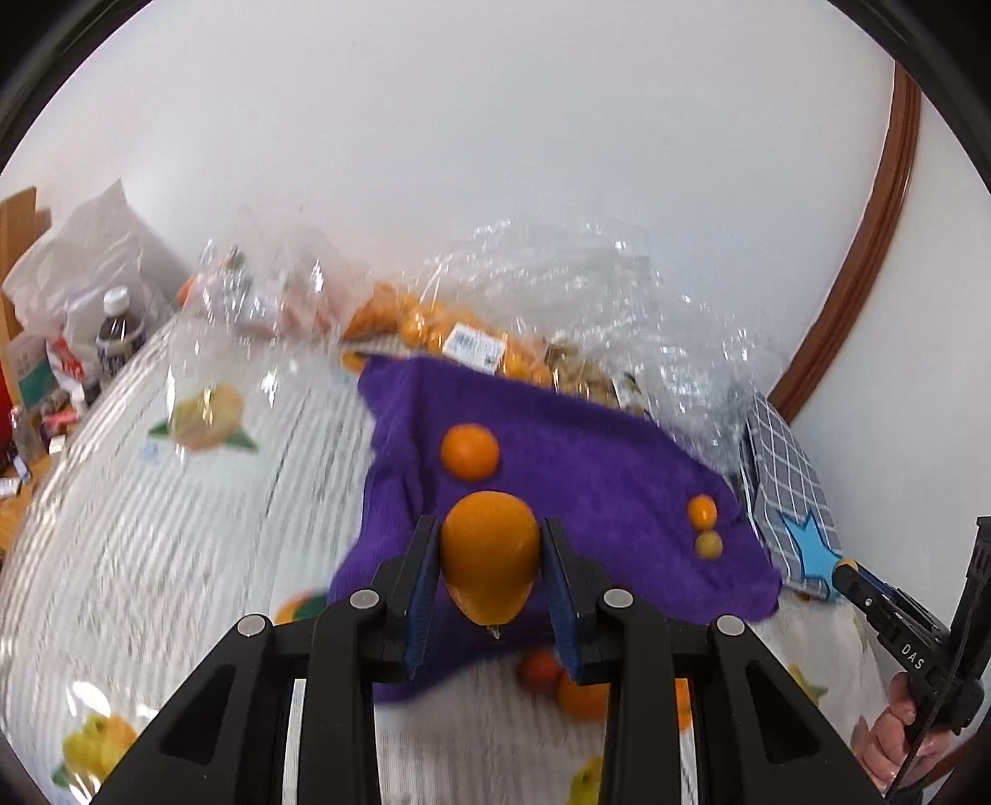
Check whether the width of the small orange fruit seen at <469, 448> is under 57 millimetres. Answer in JSON.

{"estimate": true}

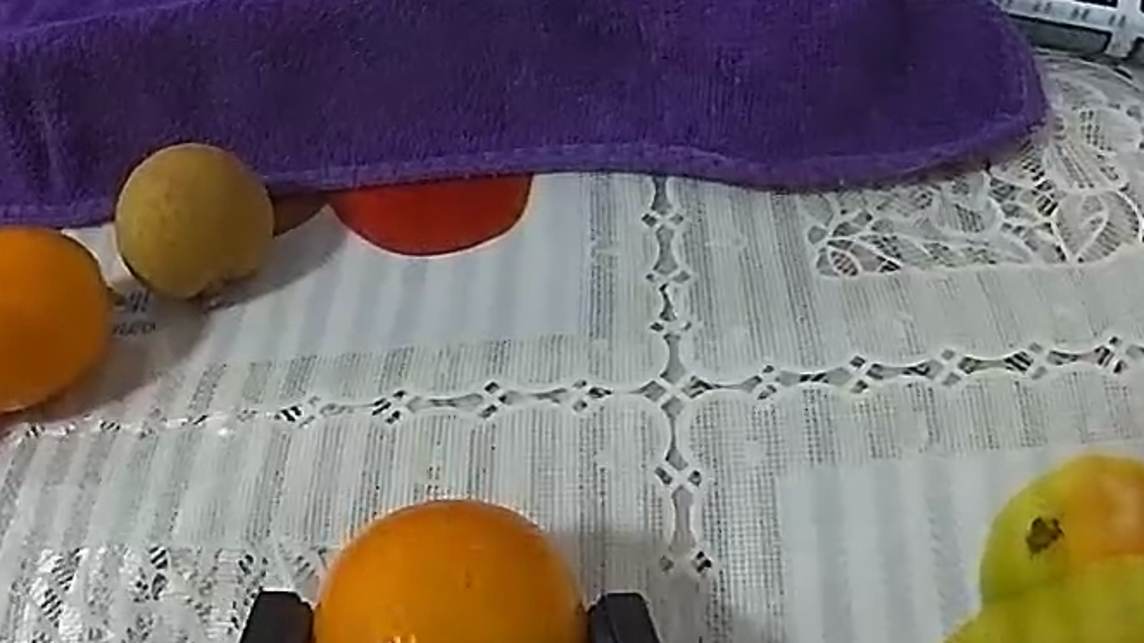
Check whether the width of the small yellow-brown round fruit seen at <192, 219> is under 48 millimetres. Answer in JSON.

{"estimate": true}

